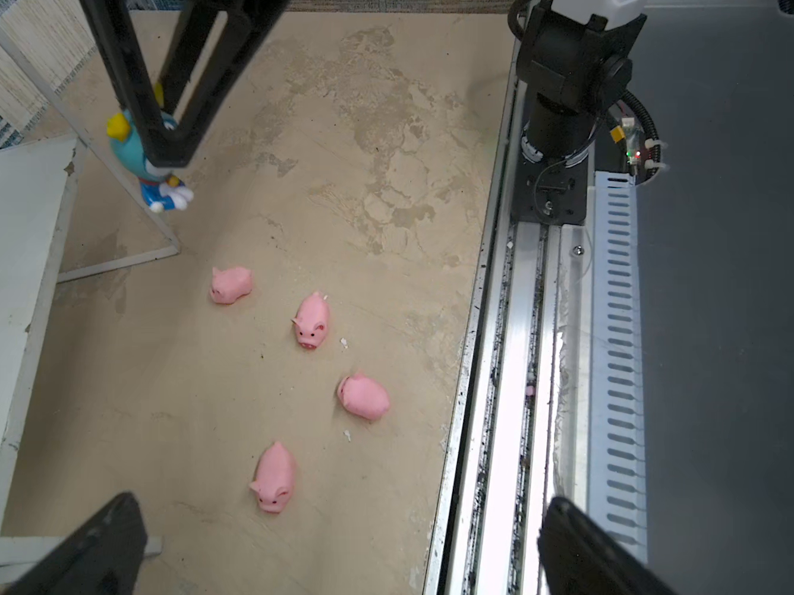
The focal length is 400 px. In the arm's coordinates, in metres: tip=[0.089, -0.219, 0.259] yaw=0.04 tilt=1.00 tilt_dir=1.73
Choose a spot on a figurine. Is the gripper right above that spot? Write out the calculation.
Figurine: at (363, 395)
Spot straight below the gripper: (402, 533)
Gap right in the picture ≈ -0.023 m
Gap up in the picture ≈ 0.094 m
Picture right, in the arm's axes = (cos(yaw), sin(yaw)) = (cos(0.04), sin(0.04)) = (0.999, 0.040)
Picture up, in the arm's axes = (-sin(yaw), cos(yaw)) = (-0.040, 0.999)
Move = gap right * picture right + gap up * picture up = -0.023 * (0.999, 0.040) + 0.094 * (-0.040, 0.999) = (-0.027, 0.093) m
New position = tip + move = (0.089, -0.219) + (-0.027, 0.093) = (0.062, -0.126) m
Distance to move = sqrt((-0.027)^2 + 0.093^2) = 0.097 m
Lined up (within 0.02 m)? 0.097 >= 0.02, so no
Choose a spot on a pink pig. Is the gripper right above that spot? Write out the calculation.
Pink pig: at (271, 484)
Spot straight below the gripper: (402, 533)
Gap right in the picture ≈ -0.099 m
Gap up in the picture ≈ 0.032 m
Picture right, in the arm's axes = (cos(yaw), sin(yaw)) = (cos(0.04), sin(0.04)) = (0.999, 0.040)
Picture up, in the arm's axes = (-sin(yaw), cos(yaw)) = (-0.040, 0.999)
Move = gap right * picture right + gap up * picture up = -0.099 * (0.999, 0.040) + 0.032 * (-0.040, 0.999) = (-0.100, 0.028) m
New position = tip + move = (0.089, -0.219) + (-0.100, 0.028) = (-0.011, -0.191) m
Distance to move = sqrt((-0.100)^2 + 0.028^2) = 0.104 m
Lined up (within 0.02 m)? 0.104 >= 0.02, so no
